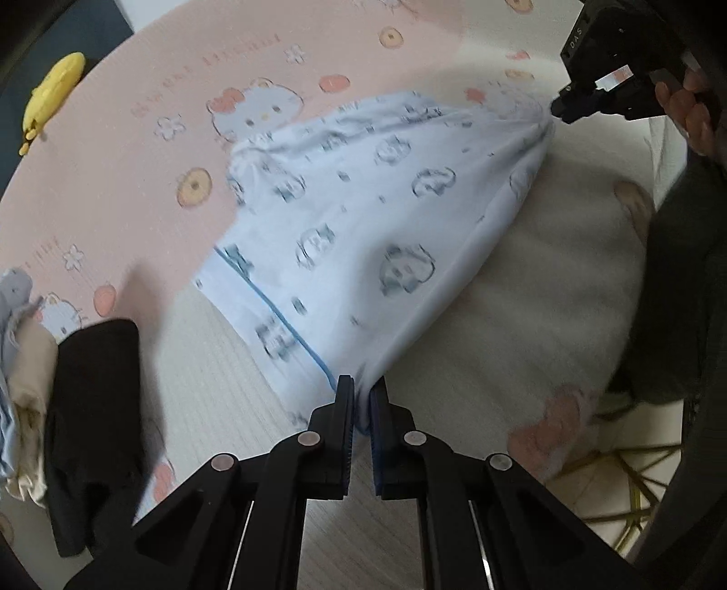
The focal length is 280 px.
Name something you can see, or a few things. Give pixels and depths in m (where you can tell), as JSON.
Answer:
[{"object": "light-blue printed shorts", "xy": [364, 227], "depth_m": 0.194}, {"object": "dark cloth", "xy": [98, 409]}]

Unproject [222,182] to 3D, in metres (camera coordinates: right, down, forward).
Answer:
(-0.209, -0.189, 0.359)

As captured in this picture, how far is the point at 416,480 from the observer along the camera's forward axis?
6.5 cm

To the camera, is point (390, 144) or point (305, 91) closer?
point (390, 144)

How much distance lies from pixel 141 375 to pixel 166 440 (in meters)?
0.11

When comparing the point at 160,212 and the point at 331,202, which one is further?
the point at 160,212

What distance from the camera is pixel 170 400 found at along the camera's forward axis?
21.0cm

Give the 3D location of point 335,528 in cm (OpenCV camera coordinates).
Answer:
(-1.3, 12.4, 11.9)

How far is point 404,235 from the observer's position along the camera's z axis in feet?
0.58

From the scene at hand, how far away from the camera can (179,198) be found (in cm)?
35.4

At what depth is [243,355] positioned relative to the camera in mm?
201

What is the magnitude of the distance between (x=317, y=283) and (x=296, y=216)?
0.08 metres

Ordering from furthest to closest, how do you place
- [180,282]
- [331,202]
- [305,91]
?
[305,91] → [180,282] → [331,202]

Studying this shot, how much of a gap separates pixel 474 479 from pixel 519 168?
211 mm

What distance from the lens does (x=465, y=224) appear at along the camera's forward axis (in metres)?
0.17

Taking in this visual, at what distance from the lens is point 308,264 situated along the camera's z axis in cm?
19.8

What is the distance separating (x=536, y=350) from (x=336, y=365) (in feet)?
0.37

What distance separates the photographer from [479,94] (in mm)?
272
